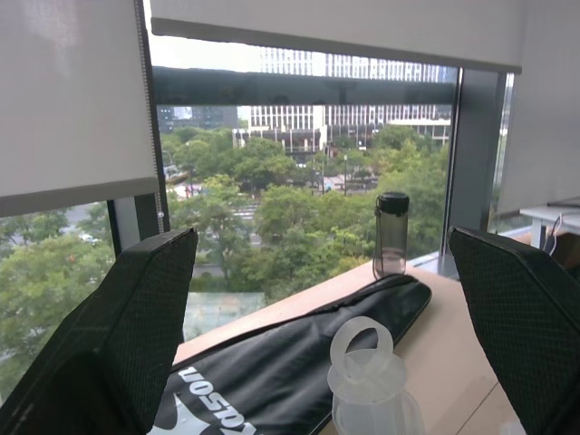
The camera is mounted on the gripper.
How far into the scene is the spot at 460,87, counting from the camera, in centimeters? Round it. Number only.

113

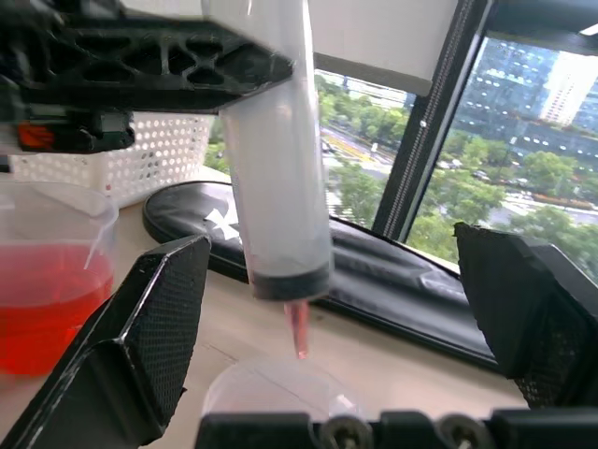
How far into the scene is the spot at 179,105, counting from the camera, in centimeters? Round it. Number only.

12

